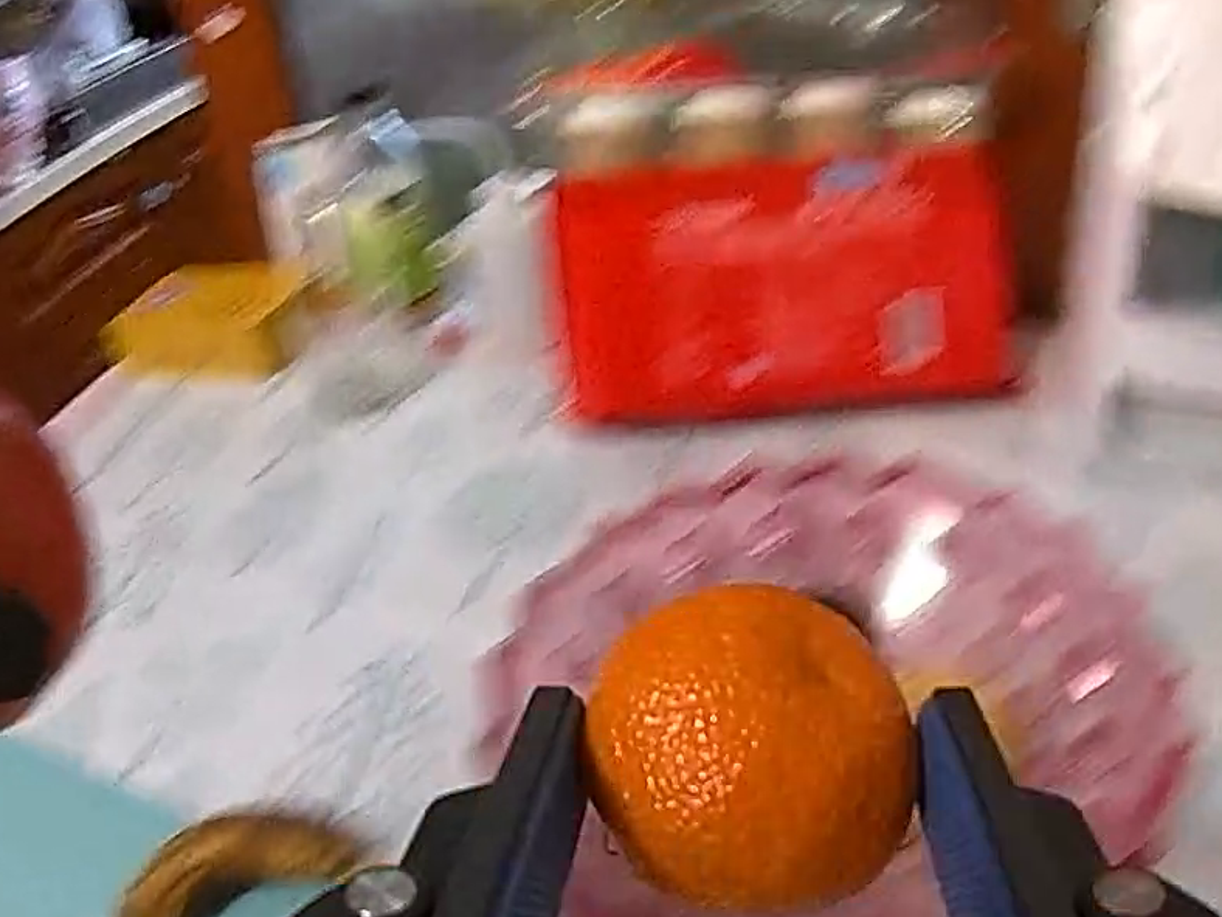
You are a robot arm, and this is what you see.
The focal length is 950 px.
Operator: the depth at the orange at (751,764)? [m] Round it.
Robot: 0.10 m.
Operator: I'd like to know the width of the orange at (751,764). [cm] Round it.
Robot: 4 cm.
